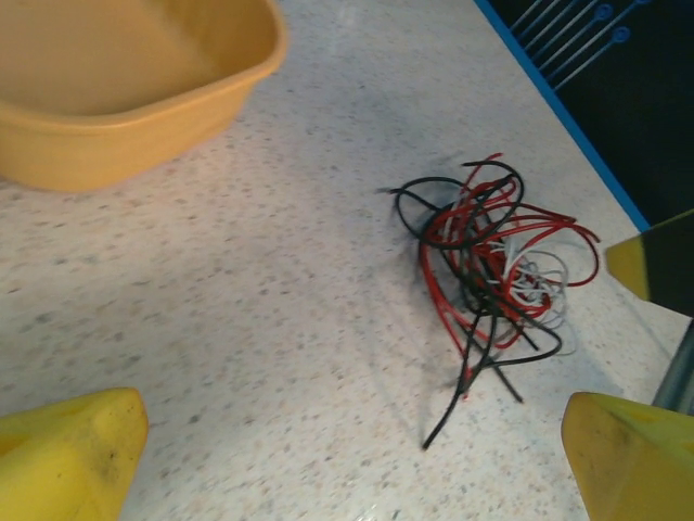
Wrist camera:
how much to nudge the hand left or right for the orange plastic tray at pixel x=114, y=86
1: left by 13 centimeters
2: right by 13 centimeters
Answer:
1
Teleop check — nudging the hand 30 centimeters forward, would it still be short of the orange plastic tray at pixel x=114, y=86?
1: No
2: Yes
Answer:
1
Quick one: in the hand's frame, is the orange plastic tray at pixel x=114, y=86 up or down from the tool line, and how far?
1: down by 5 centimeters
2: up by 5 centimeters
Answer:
2
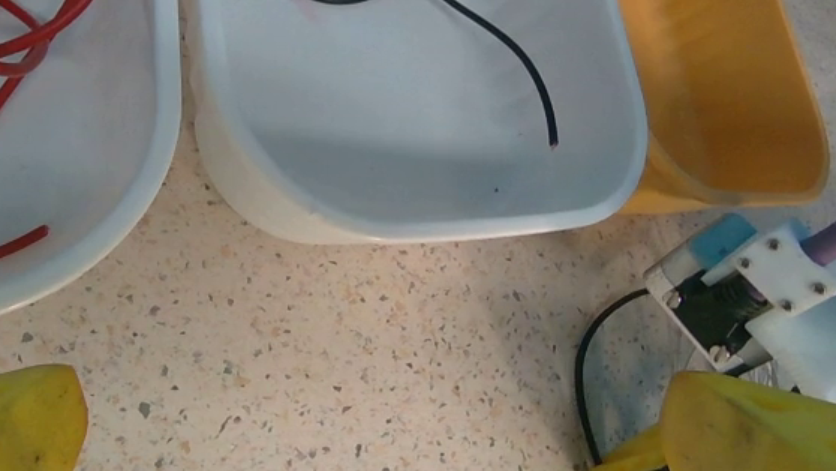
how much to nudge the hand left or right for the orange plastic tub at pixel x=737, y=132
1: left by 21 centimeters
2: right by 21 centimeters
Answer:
2
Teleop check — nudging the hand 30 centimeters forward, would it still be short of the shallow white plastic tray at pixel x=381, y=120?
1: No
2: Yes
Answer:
1
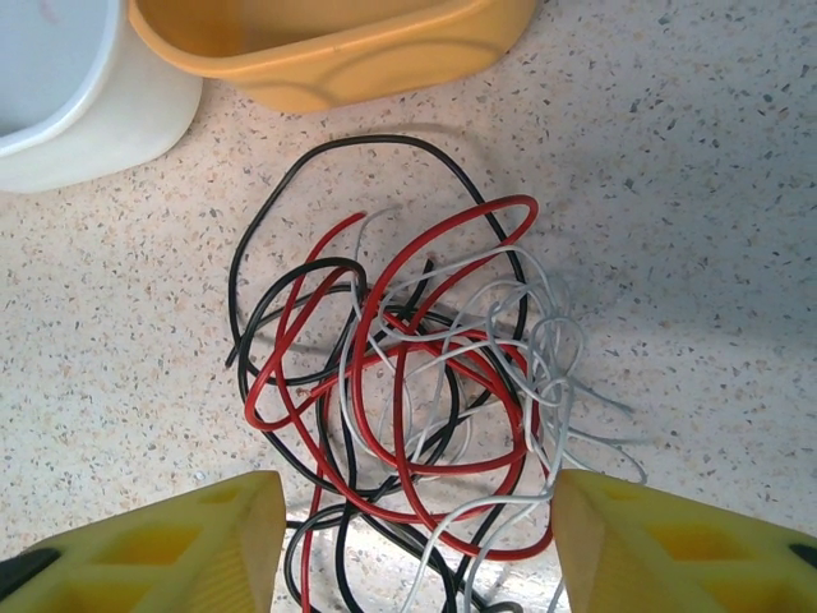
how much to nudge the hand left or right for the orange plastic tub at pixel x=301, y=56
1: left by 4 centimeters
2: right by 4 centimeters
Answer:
1
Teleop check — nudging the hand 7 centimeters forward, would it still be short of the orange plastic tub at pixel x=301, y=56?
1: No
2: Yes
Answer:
2
